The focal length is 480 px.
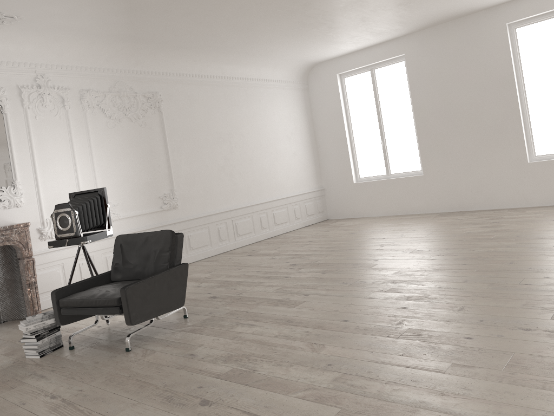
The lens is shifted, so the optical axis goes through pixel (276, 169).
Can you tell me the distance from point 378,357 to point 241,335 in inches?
54.9

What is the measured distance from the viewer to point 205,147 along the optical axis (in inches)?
361

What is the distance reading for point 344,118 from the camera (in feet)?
37.4

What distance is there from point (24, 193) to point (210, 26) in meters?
3.68

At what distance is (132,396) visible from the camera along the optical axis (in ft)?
11.0

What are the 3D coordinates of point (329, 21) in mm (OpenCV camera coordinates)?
(916, -2572, 8305)

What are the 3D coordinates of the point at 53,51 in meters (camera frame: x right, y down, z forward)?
(-3.29, -1.74, 7.05)

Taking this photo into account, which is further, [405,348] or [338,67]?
[338,67]

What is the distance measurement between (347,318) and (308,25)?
5.58 meters

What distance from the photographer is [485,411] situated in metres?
2.48

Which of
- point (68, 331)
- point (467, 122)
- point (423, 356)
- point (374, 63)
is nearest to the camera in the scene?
point (423, 356)

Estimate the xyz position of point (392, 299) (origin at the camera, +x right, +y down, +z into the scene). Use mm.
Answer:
(1118, 1253, 4631)

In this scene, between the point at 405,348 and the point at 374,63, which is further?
the point at 374,63

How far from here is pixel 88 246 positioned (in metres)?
7.17

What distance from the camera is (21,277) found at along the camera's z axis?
615 centimetres

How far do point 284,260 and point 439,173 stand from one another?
435 cm

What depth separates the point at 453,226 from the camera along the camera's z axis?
8176mm

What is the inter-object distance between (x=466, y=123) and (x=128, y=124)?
646 cm

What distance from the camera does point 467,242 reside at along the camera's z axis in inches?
263

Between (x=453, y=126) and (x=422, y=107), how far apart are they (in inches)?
30.4

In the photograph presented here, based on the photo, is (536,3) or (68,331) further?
(536,3)

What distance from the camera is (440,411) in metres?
2.55

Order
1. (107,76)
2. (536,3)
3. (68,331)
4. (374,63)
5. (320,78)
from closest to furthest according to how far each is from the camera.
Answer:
1. (68,331)
2. (107,76)
3. (536,3)
4. (374,63)
5. (320,78)
